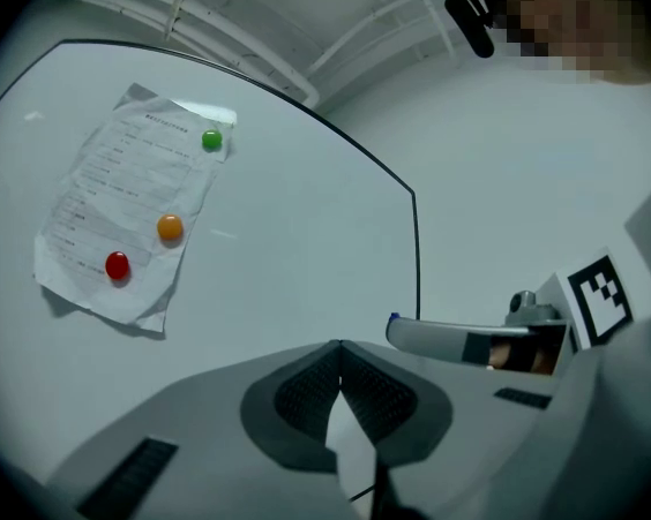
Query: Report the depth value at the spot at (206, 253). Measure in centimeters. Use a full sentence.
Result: Looking through the camera, the spot at (206, 253) is about 19cm away.
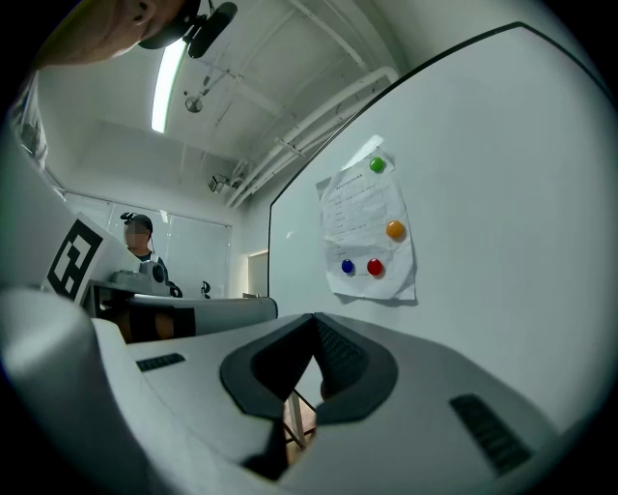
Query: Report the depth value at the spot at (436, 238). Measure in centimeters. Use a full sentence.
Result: Looking through the camera, the spot at (436, 238) is about 17cm away.
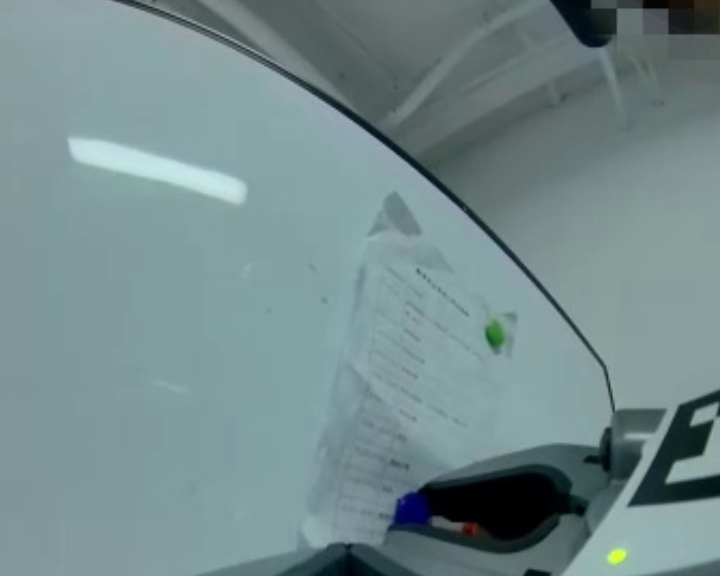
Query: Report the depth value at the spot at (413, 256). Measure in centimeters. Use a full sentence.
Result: Looking through the camera, the spot at (413, 256) is about 29cm away.
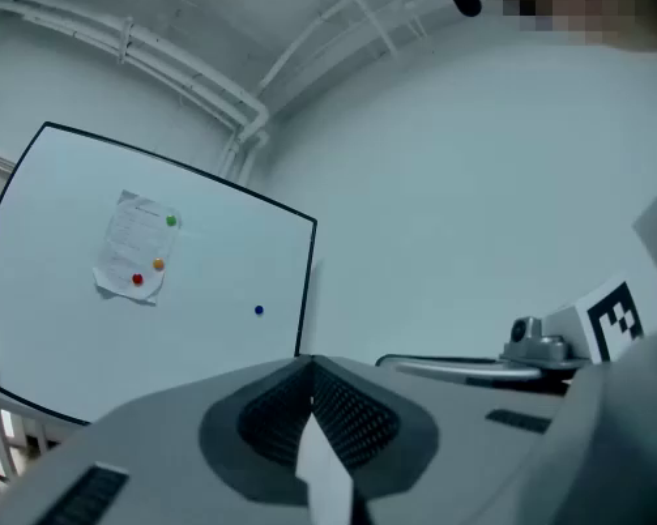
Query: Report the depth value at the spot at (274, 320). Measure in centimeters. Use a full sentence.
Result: Looking through the camera, the spot at (274, 320) is about 67cm away.
